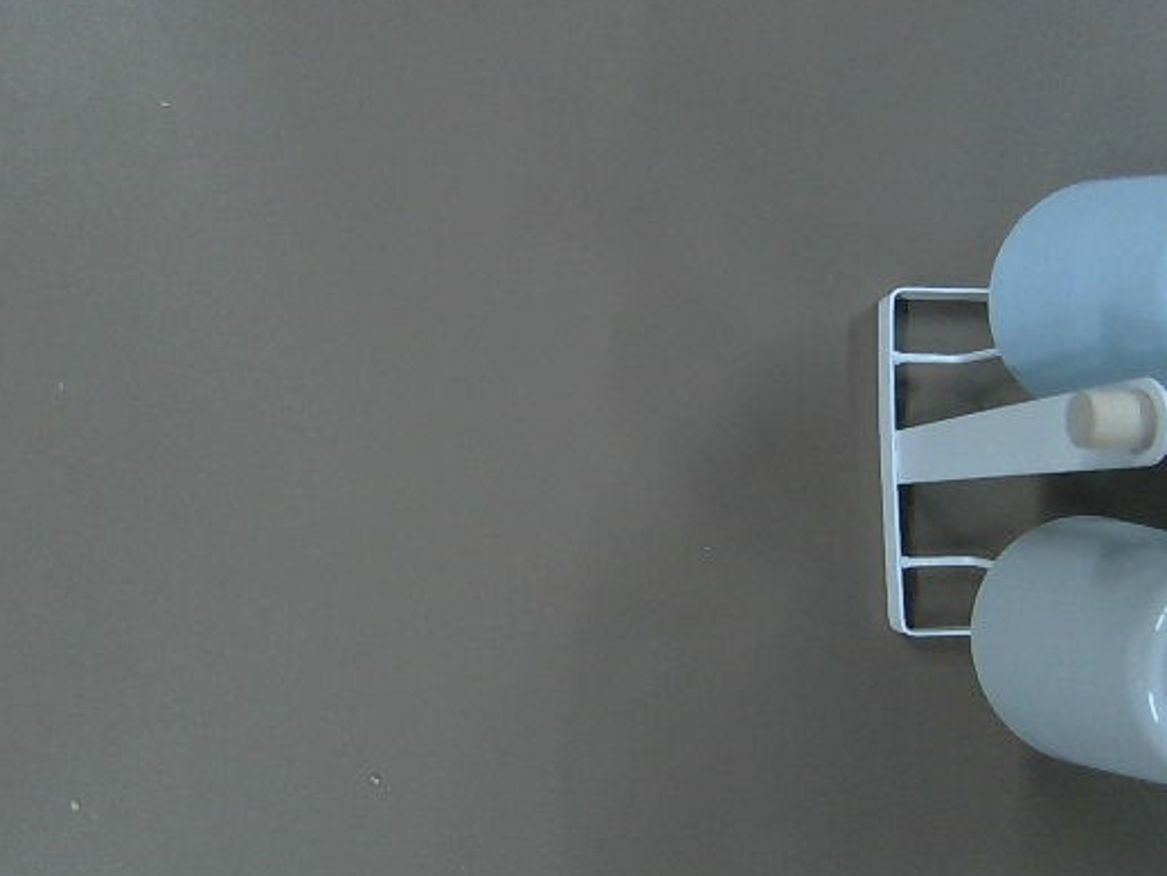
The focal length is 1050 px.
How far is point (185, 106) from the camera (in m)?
0.41
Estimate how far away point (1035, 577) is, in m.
0.30
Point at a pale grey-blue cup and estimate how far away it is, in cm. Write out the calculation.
Position in the image: (1136, 656)
Edges: (1117, 776), (1166, 531)
Apparent span = √((1166 - 1117)² + (776 - 531)²) = 250 px
Actual span ≈ 6.7 cm
Distance from the camera = focal length · actual span / apparent span = 1050 · 6.7 / 250 = 28.1 cm
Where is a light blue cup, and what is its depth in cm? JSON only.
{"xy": [1147, 284], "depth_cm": 26.8}
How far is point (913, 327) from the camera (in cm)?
41.1
